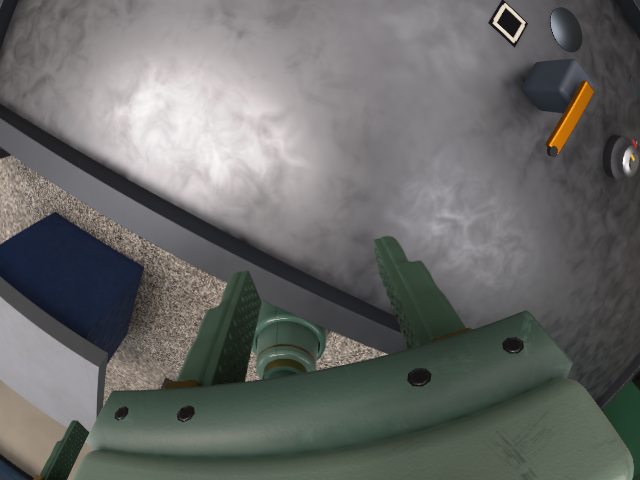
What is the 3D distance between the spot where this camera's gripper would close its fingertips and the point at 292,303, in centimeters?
41.3

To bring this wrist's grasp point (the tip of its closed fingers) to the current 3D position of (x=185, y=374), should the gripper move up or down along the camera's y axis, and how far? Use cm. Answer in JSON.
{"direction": "down", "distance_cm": 2.7}

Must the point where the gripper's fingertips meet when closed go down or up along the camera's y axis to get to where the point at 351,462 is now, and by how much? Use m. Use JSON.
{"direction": "down", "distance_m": 0.020}

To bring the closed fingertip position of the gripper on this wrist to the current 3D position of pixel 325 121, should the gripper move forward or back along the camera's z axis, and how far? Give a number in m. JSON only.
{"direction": "forward", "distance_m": 0.334}

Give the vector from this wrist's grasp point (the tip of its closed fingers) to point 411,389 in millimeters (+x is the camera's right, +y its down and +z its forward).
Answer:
(20, 12, -100)

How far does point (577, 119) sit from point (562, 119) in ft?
0.101

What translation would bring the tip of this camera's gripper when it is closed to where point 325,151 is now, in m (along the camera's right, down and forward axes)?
(0.012, -0.162, 0.354)

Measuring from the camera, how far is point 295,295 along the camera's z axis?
0.544 metres

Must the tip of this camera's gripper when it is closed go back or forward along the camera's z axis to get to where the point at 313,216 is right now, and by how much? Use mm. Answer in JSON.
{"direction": "forward", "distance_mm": 399}

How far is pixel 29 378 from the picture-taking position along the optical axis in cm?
91.4

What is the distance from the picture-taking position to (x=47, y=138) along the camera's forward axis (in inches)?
17.15

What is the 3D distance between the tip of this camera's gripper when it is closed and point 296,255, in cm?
43.0

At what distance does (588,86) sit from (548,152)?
140mm

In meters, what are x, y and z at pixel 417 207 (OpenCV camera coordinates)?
(0.177, -0.059, 0.549)

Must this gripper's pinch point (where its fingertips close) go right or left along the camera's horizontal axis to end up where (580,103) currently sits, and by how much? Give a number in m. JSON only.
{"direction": "right", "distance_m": 0.406}

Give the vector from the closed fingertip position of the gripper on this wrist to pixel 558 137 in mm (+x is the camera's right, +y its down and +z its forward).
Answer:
(364, -171, 210)

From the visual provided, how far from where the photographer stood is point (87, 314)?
1.080m

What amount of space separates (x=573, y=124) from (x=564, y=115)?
21mm

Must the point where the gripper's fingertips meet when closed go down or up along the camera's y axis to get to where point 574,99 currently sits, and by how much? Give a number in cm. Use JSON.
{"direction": "up", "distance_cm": 23.2}

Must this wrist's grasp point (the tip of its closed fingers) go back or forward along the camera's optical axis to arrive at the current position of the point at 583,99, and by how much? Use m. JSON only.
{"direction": "forward", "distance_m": 0.179}
